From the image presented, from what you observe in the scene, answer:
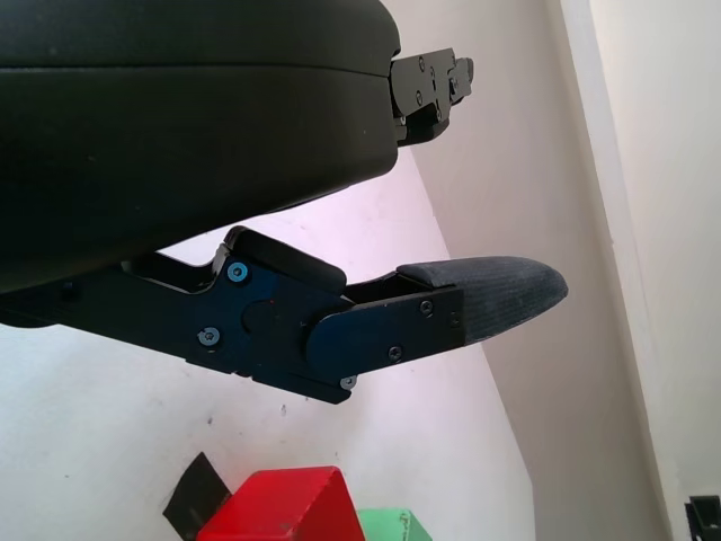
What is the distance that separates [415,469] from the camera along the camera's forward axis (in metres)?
0.353

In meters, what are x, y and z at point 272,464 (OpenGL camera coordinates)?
(-0.043, -0.097, -0.215)

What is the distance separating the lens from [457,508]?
0.412m

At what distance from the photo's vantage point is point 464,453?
46.1cm

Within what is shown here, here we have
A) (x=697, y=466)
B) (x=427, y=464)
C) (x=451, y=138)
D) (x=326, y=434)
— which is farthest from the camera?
(x=697, y=466)

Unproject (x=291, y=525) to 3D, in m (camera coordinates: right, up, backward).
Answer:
(-0.025, -0.094, -0.158)

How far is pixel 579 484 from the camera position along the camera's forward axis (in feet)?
2.248

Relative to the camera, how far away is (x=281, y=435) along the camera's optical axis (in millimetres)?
226

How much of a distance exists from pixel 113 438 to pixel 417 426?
0.271 m

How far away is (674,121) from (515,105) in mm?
156

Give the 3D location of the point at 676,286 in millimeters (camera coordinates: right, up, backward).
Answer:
(372, -24, -514)

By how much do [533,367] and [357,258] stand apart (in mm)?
389

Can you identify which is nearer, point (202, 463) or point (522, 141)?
point (202, 463)

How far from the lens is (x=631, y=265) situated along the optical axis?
448 mm

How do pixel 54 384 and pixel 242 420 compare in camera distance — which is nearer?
pixel 54 384

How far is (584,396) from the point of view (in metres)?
0.602

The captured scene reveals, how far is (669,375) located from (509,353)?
0.204m

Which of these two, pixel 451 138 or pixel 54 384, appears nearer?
pixel 54 384

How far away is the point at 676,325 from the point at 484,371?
0.781 ft

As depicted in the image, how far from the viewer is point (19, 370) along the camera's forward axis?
13.2 cm

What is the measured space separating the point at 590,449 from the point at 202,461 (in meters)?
0.644

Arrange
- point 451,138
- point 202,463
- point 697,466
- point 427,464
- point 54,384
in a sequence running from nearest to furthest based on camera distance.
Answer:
point 54,384, point 202,463, point 427,464, point 451,138, point 697,466

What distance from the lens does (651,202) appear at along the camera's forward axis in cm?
47.6
